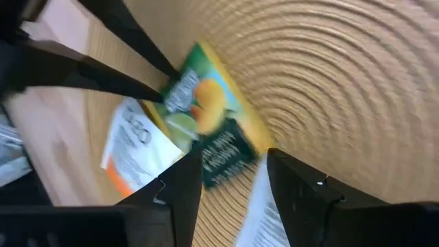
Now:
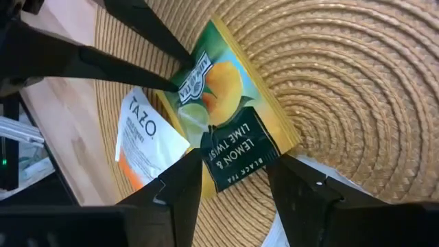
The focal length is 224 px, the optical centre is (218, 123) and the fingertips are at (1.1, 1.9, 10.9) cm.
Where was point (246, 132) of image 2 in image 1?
[231, 140]
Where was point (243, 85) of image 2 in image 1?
[227, 99]
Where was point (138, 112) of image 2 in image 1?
[132, 122]
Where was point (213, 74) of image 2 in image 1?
[200, 89]
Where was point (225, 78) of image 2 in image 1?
[210, 93]
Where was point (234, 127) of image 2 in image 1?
[220, 136]
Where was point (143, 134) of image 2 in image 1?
[136, 142]
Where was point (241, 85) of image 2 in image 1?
[225, 99]
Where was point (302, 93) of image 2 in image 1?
[276, 107]
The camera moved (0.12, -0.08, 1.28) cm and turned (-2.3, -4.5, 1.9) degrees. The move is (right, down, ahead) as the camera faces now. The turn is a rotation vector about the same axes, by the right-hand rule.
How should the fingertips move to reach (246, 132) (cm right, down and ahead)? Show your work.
Same point in image 1: (231, 140)
Lens distortion: small
With the camera's turn undone = (231, 140) rotated by (2.3, 4.5, -1.9) degrees = (249, 130)
Shift in x = 249 - 246 = 3 px, too small to triangulate
Estimated depth ≈ 10.5 cm
Right of the camera = (x - centre x) × depth / focal length = (246 - 218) × 10.5 / 224 = 1.3 cm
Down from the camera = (y - centre y) × depth / focal length = (132 - 123) × 10.5 / 224 = 0.4 cm
Offset = (right, down, depth) - fingertips = (1.3, 0.4, 10.5) - (1.1, 1.9, 10.9) = (0.2, -1.5, -0.4) cm
Between the fingers? maybe
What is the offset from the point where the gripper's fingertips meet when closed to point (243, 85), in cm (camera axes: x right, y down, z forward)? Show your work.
Same point in image 1: (227, 99)
Lens distortion: small
With the camera's turn undone = (227, 99) rotated by (2.3, 4.5, -1.9) degrees = (244, 89)
Shift in y = 89 - 85 = 4 px, too small to triangulate
Estimated depth ≈ 10.3 cm
Right of the camera = (x - centre x) × depth / focal length = (243 - 218) × 10.3 / 224 = 1.1 cm
Down from the camera = (y - centre y) × depth / focal length = (85 - 123) × 10.3 / 224 = -1.7 cm
Offset = (right, down, depth) - fingertips = (1.1, -1.7, 10.3) - (1.1, 1.9, 10.9) = (0.0, -3.6, -0.6) cm
Between the fingers? no
